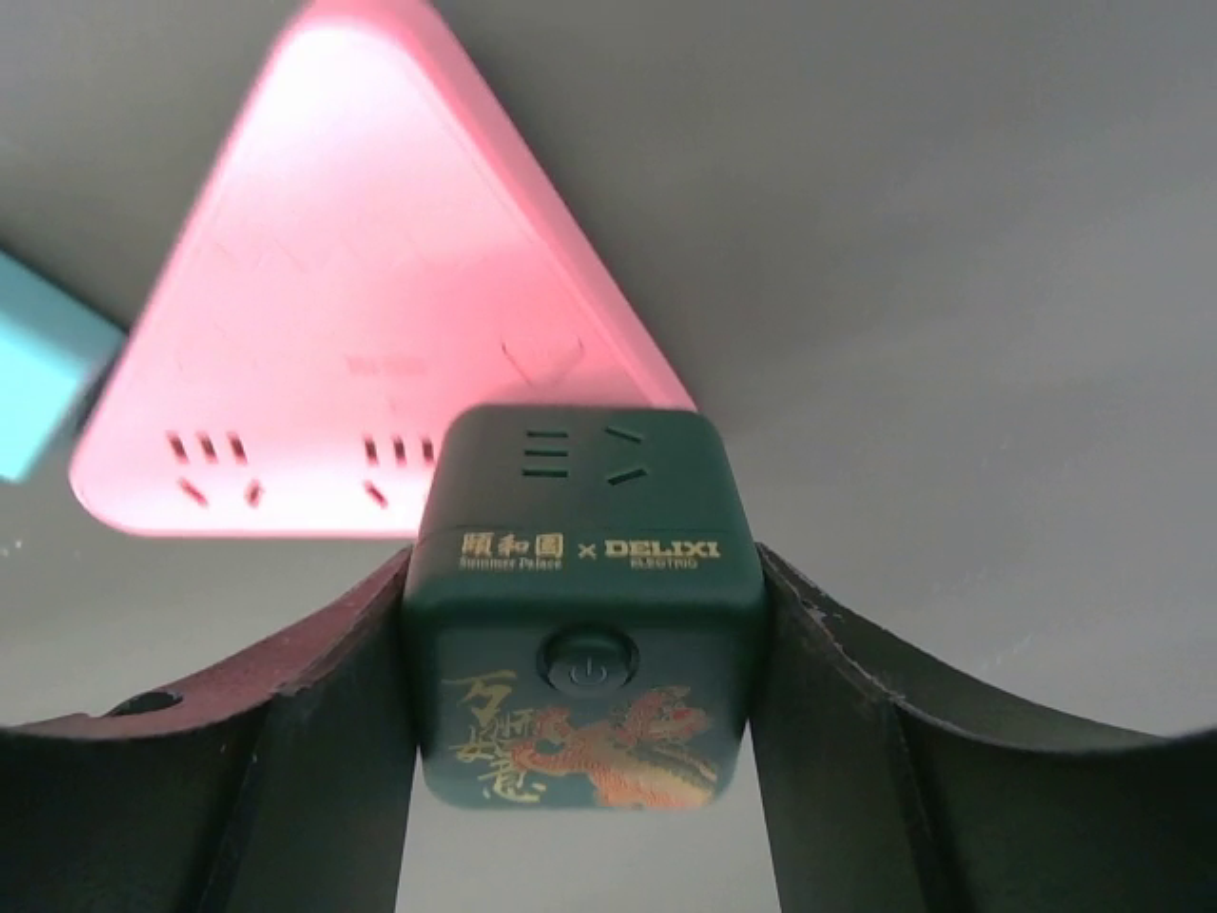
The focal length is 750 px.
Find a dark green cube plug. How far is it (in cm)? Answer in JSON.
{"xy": [584, 609], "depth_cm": 10.9}
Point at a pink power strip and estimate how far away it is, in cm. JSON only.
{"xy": [383, 271], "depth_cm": 13.7}
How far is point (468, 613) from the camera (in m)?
0.108
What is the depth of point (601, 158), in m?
0.170
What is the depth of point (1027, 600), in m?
0.261
